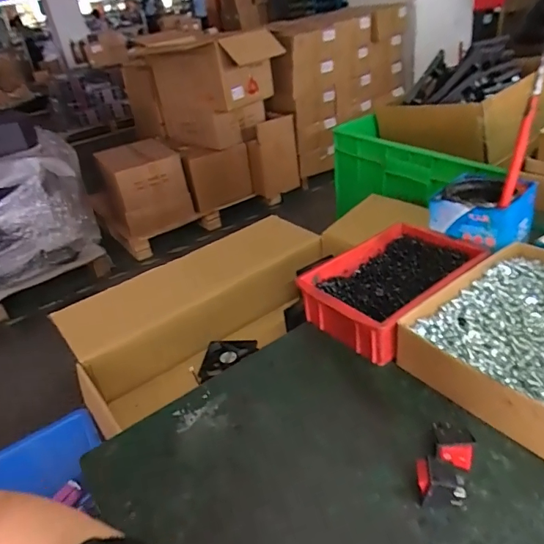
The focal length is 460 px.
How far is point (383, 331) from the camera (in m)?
0.513
